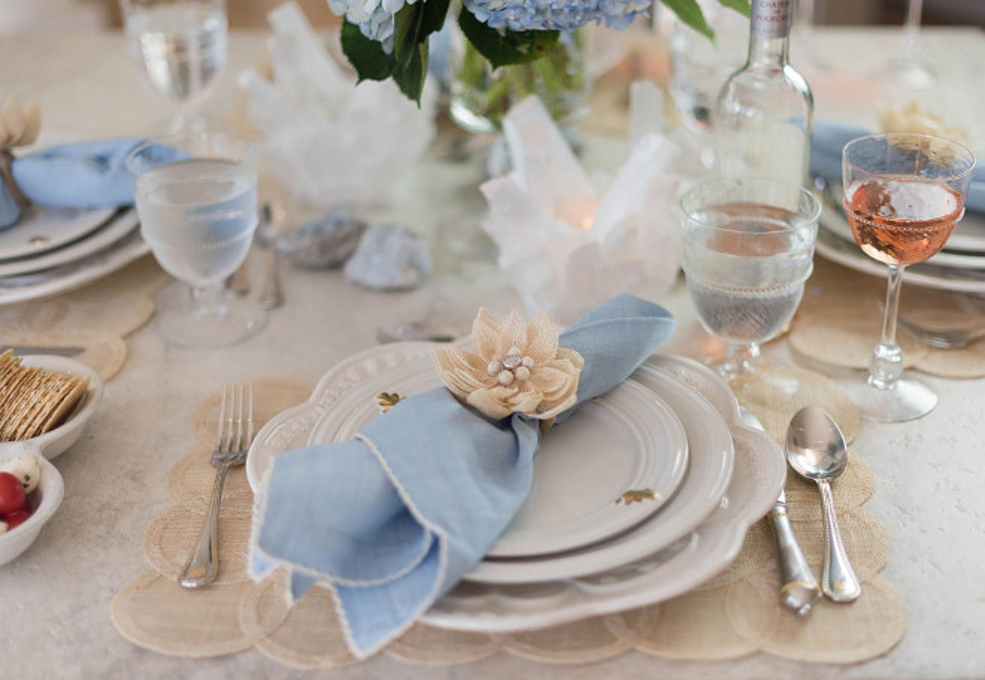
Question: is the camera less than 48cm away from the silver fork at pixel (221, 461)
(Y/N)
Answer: N

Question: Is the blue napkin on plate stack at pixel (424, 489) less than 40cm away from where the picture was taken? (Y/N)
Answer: N

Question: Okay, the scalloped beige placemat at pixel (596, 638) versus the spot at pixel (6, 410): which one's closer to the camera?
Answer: When the scalloped beige placemat at pixel (596, 638) and the spot at pixel (6, 410) are compared by distance to the camera, the closer is the scalloped beige placemat at pixel (596, 638).

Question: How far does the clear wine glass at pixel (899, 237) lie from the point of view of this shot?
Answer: By my estimate, the clear wine glass at pixel (899, 237) is 91.8cm from the camera.

